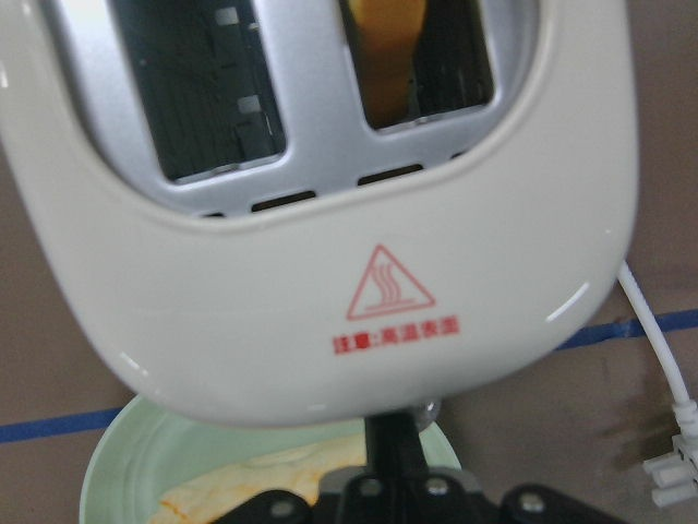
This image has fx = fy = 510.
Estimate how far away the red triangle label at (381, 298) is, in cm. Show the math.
Real size ≈ 1.3 cm
Opposite edges: (360, 319), (409, 272)
Size in pixels = √((409 - 360)² + (319 - 272)²) = 68 px
Distance from the camera = focal length × real size / size in pixels = 510 × 1.3 / 68 = 9.8 cm
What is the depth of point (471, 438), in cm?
27.3
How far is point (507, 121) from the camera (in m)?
0.096
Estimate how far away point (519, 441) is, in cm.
27.4
